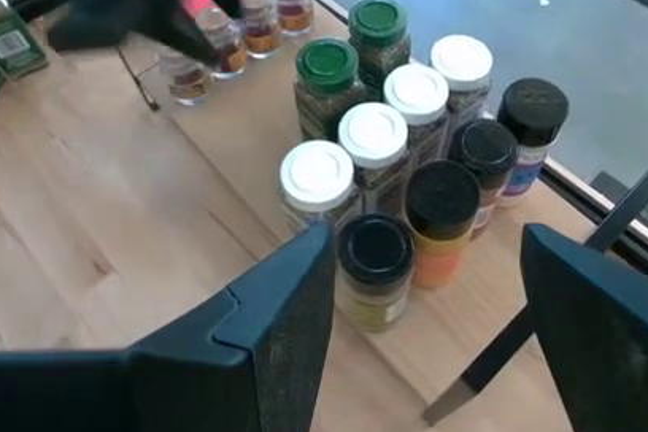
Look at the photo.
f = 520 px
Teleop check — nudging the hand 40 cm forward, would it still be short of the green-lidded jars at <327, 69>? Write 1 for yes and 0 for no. 0
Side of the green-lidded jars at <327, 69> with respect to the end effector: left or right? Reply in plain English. Relative to the gripper, the green-lidded jars at <327, 69> are on the left.
